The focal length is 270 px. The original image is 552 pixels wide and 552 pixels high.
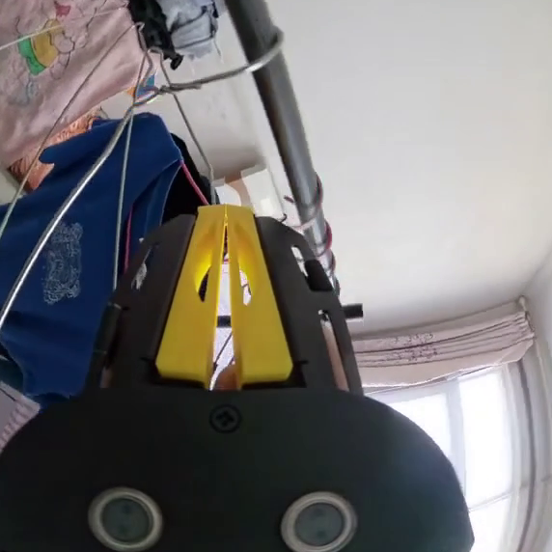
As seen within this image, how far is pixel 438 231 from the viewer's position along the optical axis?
5.115ft

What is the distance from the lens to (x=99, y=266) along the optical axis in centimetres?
36.8

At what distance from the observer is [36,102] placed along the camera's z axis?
0.452 m

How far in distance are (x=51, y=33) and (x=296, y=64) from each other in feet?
2.938

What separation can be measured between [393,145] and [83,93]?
50.12 inches

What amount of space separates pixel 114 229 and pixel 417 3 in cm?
126.8

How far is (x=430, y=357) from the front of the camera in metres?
2.365

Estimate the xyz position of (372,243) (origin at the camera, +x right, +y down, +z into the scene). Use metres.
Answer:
(0.603, -0.180, 1.657)

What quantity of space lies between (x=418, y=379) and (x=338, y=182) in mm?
1982

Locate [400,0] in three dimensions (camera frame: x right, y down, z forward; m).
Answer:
(0.546, -0.963, 0.616)

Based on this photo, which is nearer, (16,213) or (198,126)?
(16,213)

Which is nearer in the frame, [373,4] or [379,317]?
[373,4]

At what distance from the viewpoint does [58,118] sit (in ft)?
1.672

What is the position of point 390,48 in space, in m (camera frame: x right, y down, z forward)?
(0.509, -0.847, 0.783)

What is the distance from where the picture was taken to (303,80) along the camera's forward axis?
0.921m

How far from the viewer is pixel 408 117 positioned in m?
1.013

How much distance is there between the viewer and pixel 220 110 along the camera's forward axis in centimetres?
108.6

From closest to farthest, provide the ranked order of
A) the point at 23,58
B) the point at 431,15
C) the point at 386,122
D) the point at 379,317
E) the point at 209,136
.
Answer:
the point at 23,58
the point at 431,15
the point at 386,122
the point at 209,136
the point at 379,317

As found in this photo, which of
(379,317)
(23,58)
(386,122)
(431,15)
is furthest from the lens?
(379,317)

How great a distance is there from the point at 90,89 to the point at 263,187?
931 millimetres

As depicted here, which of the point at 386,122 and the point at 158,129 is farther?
the point at 386,122

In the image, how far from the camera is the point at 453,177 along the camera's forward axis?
1.241 metres

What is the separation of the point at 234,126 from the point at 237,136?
55mm
